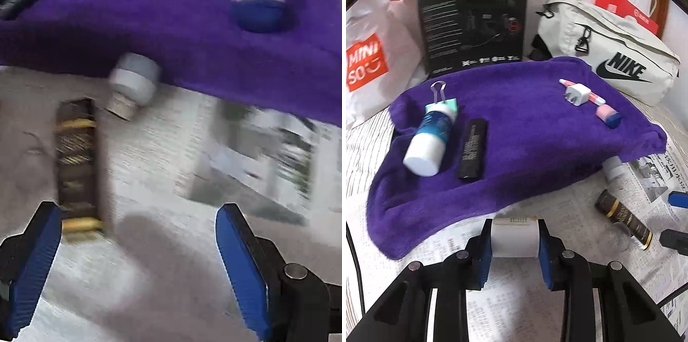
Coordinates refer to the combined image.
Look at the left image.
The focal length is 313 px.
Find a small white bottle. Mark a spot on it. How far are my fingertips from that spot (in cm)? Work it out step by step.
Where the fingertips would meet: at (142, 214), depth ≈ 12.9 cm
Small white bottle: at (136, 83), depth ≈ 16.2 cm
Ahead = object depth - fingertip depth = 16.2 - 12.9 = 3.3 cm
Right of the fingertips ≈ -0.3 cm
Down from the fingertips ≈ -6.0 cm
Distance = √(ahead² + right² + down²) = √(3.3² + (-0.3)² + (-6.0)²) = 6.9 cm
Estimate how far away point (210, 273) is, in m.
0.125
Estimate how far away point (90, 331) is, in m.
0.116
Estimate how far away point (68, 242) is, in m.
0.142
